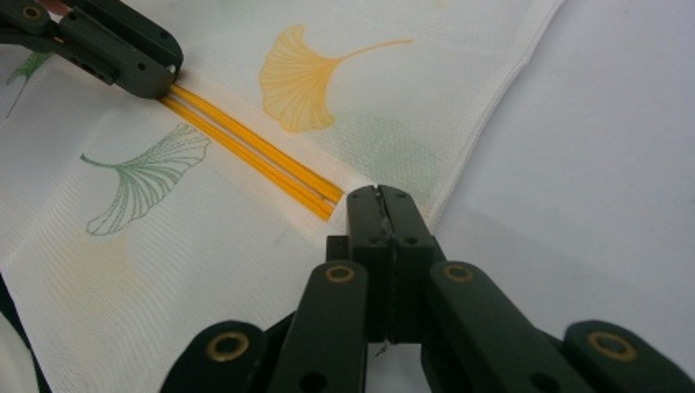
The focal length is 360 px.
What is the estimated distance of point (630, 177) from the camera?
100mm

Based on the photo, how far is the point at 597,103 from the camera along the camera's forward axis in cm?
11.1

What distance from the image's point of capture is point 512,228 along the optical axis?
10.3 centimetres

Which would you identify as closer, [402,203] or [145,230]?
[402,203]

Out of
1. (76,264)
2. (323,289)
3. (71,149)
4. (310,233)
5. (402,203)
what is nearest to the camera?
(323,289)

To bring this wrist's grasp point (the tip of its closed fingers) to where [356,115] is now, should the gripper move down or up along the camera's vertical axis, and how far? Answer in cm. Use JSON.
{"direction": "up", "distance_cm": 3.6}

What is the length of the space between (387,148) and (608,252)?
7.0cm

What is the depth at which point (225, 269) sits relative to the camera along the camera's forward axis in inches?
4.75

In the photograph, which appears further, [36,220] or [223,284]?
[36,220]

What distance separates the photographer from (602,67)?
0.115 m

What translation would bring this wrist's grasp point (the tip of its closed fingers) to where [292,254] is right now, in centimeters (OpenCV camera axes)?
(-2.7, 1.3, 0.5)

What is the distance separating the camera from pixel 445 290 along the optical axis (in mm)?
62

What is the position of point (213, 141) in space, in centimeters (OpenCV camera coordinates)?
(-5.3, -2.2, 14.2)

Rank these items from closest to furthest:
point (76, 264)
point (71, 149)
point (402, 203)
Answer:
point (402, 203)
point (76, 264)
point (71, 149)

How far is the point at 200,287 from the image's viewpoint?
0.120m

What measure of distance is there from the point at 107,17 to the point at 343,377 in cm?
16.3

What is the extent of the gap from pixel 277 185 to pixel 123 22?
93 mm

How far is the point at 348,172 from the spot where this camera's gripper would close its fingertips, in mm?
19

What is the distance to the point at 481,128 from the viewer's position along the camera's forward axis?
0.117 metres

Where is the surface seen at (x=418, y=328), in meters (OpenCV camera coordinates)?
(0.015, 0.027, 0.073)

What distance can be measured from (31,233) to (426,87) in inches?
6.73

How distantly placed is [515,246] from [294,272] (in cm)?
6.6

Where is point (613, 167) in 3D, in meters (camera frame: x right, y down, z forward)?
(0.077, -0.008, 0.103)

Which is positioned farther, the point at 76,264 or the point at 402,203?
the point at 76,264

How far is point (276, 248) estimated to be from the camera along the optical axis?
0.119 metres

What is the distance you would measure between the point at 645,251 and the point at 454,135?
60 mm

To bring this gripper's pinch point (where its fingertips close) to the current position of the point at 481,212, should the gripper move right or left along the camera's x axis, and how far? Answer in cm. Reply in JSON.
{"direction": "right", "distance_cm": 3.1}
